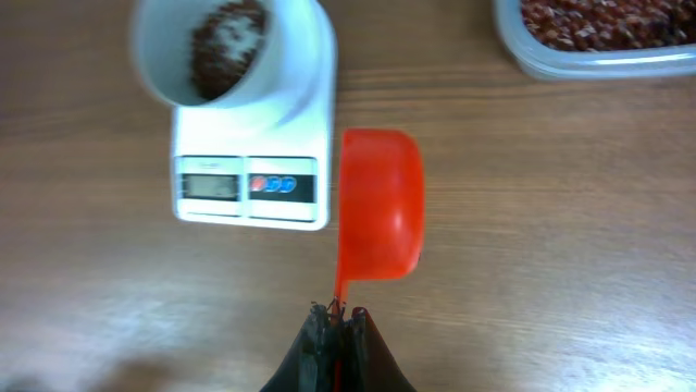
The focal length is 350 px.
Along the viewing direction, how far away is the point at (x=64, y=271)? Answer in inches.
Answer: From the lens, the point at (x=64, y=271) is about 16.0 inches away.
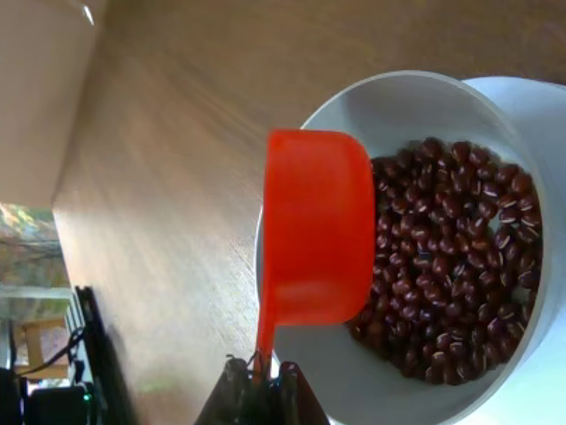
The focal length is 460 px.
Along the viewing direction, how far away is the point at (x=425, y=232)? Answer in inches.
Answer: From the lens, the point at (x=425, y=232) is about 7.0 inches away.
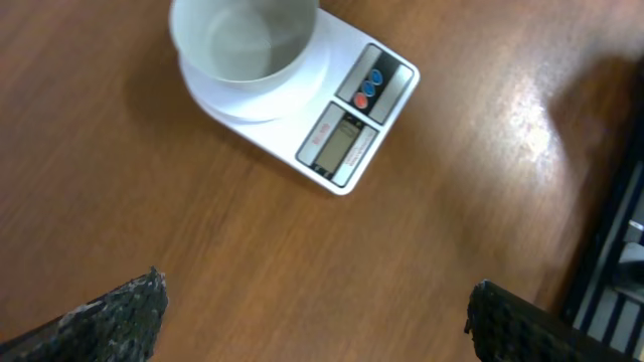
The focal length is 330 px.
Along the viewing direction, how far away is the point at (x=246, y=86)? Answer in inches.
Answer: From the lens, the point at (x=246, y=86) is about 10.3 inches away.
